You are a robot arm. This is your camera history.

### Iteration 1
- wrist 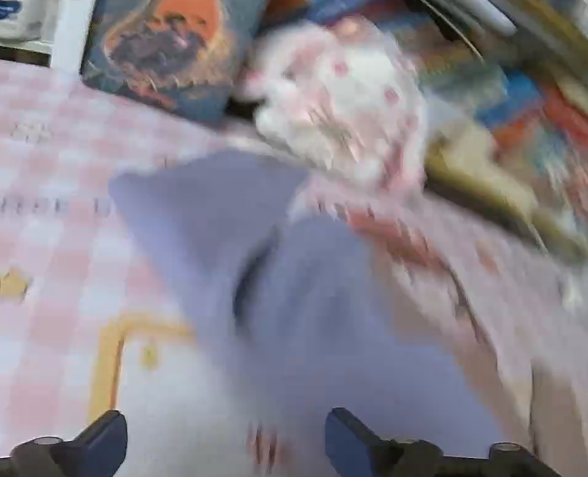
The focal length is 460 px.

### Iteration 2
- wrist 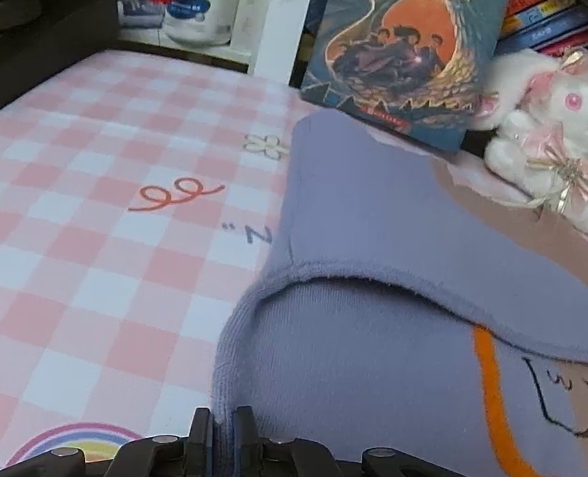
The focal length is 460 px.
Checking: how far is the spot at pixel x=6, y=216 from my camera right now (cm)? I'd estimate 21.7 cm.
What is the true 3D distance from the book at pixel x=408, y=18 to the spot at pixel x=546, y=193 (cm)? Around 21.7 cm, point to point.
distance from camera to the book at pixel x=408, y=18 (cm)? Looks like 39.6 cm.
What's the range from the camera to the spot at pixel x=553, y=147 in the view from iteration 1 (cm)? It's 68.2 cm away.
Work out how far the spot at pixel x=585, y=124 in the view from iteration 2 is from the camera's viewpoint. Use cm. Its depth is about 38.6 cm.
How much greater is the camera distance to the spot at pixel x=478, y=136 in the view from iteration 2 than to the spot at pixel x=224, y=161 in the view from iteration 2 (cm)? Looks like 13.9 cm.
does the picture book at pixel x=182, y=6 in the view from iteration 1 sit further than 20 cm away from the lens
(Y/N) Y.
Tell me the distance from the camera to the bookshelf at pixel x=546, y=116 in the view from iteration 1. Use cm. About 65.9 cm.
